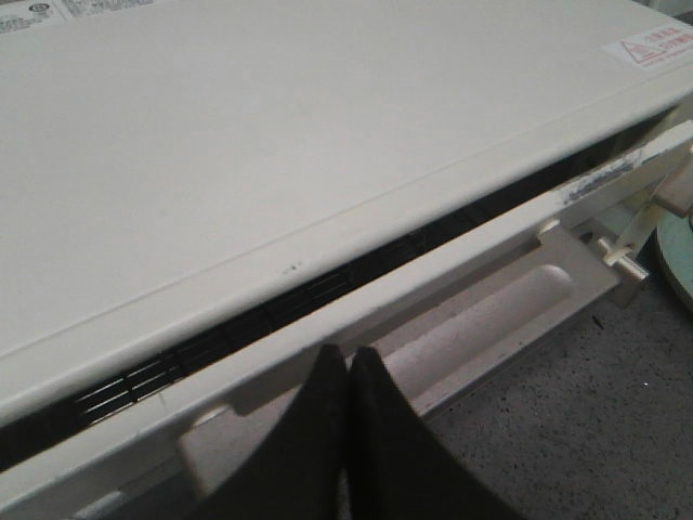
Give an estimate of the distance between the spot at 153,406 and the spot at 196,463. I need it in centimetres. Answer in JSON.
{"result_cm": 1.7}
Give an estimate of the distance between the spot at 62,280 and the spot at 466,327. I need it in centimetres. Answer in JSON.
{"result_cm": 11.7}
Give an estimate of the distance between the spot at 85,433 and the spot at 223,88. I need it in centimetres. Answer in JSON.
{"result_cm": 13.0}
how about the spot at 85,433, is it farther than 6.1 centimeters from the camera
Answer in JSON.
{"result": true}
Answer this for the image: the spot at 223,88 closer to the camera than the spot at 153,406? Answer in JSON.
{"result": false}
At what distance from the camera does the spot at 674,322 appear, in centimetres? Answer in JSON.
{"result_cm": 34.6}
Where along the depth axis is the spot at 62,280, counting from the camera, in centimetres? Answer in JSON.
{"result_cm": 13.1}
